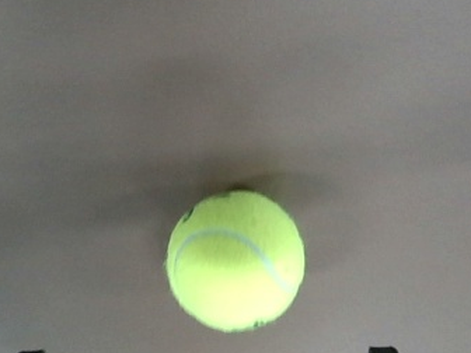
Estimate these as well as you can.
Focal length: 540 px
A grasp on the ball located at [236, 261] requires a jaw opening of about 6.9 cm.
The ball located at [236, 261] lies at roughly 25.2 cm from the camera.
